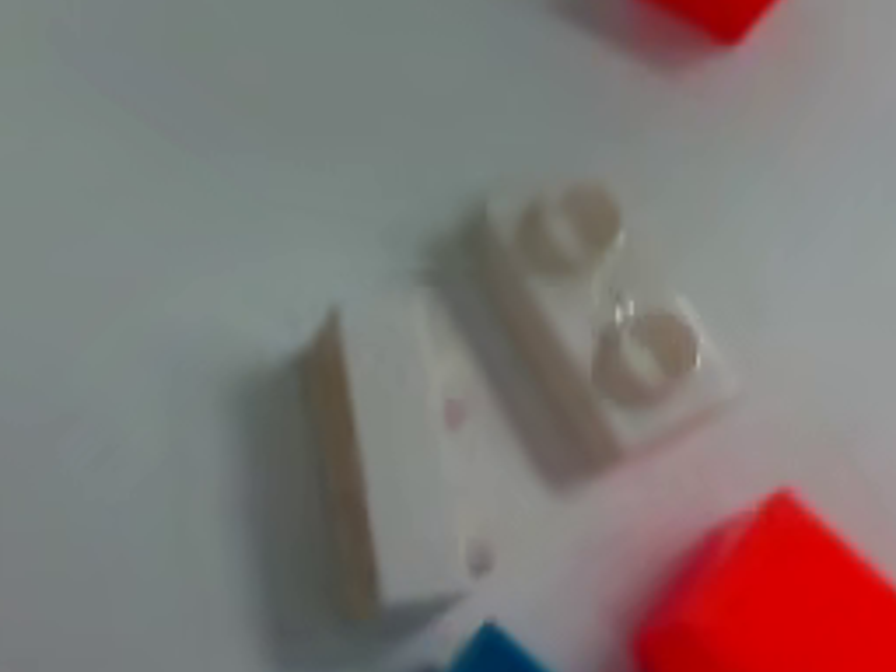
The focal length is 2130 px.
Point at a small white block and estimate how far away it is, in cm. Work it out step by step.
Position in the image: (617, 344)
Opposite edges: (521, 193), (671, 434)
Apparent size = sqrt((671 - 521)**2 + (434 - 193)**2) = 284 px
Real size ~ 3.1 cm
Depth = focal length * real size / apparent size = 2130 * 3.1 / 284 = 23.2 cm
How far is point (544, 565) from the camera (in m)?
0.225
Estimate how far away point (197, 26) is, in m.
0.240
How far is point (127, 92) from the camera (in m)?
0.236
